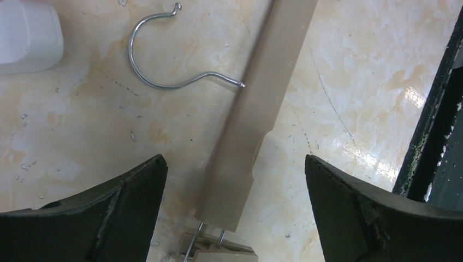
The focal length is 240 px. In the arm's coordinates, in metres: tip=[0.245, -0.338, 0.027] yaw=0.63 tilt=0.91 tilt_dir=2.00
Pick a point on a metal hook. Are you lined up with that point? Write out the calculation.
Metal hook: pixel (142, 78)
Where the gripper would land if it went straight down: (231, 159)
Gap right in the image ≈ -0.058 m
Gap up in the image ≈ 0.052 m
Image right, in the arm's axes = (cos(yaw), sin(yaw)) = (cos(0.63), sin(0.63)) = (0.808, 0.589)
Image up, in the arm's axes = (-sin(yaw), cos(yaw)) = (-0.589, 0.808)
Move = gap right · image right + gap up · image up = -0.058 · (0.808, 0.589) + 0.052 · (-0.589, 0.808) = (-0.077, 0.008) m
New position = tip + move = (0.245, -0.338) + (-0.077, 0.008) = (0.168, -0.330) m
Length of the move = √((-0.077)² + 0.008²) = 0.077 m
Lined up (within 0.02 m)? 0.077 ≥ 0.02, so no
